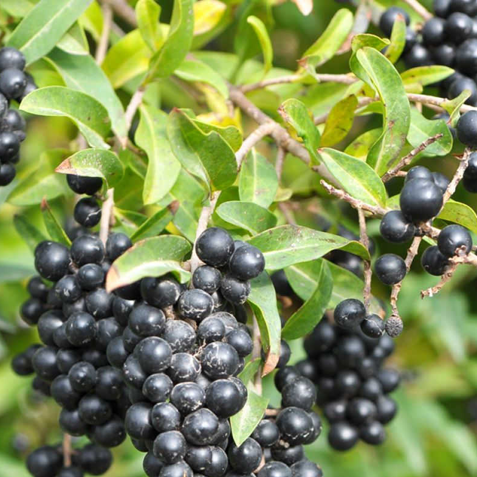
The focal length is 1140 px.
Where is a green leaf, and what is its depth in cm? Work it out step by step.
Position in the image: (391, 103)
Edge pixels: (375, 50), (393, 163)
Span in pixels = √((393 - 375)² + (163 - 50)²) = 114 px
True span ≈ 2.5 cm
Distance from the camera = focal length · true span / span in pixels = 1140 · 2.5 / 114 = 25.0 cm
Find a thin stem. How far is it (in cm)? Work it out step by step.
Position in the image: (366, 262)
Edge pixels: (361, 208), (367, 312)
Span in pixels = √((367 - 361)² + (312 - 208)²) = 104 px
True span ≈ 2.2 cm
Distance from the camera = focal length · true span / span in pixels = 1140 · 2.2 / 104 = 24.1 cm
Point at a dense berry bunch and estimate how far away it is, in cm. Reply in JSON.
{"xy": [78, 352], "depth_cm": 24.9}
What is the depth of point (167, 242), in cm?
22.3
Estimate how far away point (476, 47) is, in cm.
28.2
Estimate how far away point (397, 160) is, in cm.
24.7
